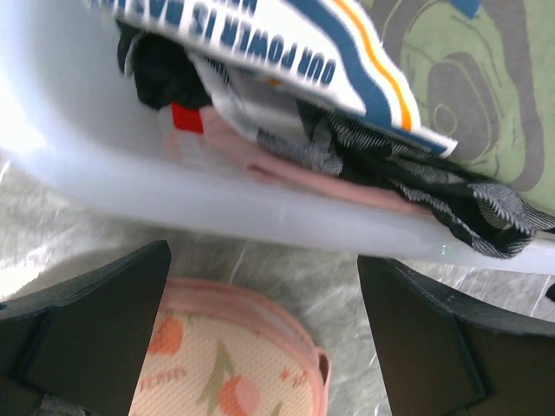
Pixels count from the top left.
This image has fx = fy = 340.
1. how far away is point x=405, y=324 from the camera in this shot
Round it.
4 inches
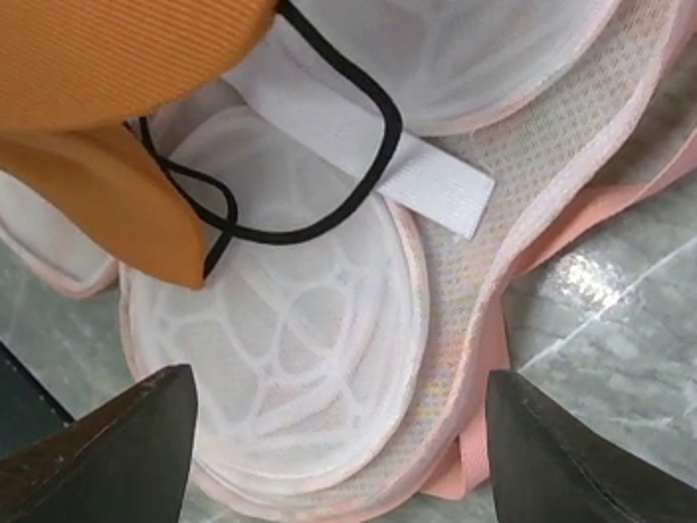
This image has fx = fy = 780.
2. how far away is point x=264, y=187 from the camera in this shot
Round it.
12 inches
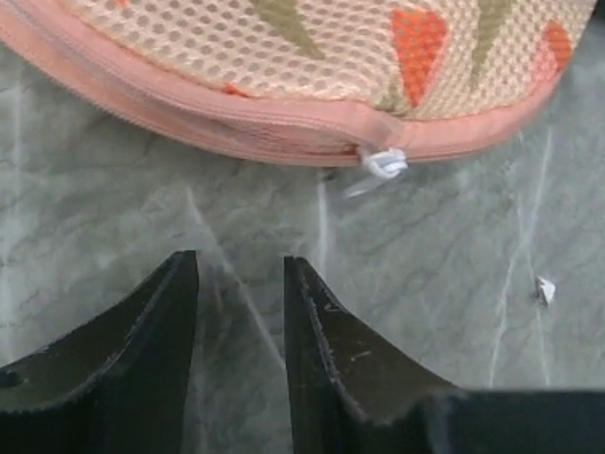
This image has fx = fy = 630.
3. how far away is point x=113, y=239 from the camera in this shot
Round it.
6 inches
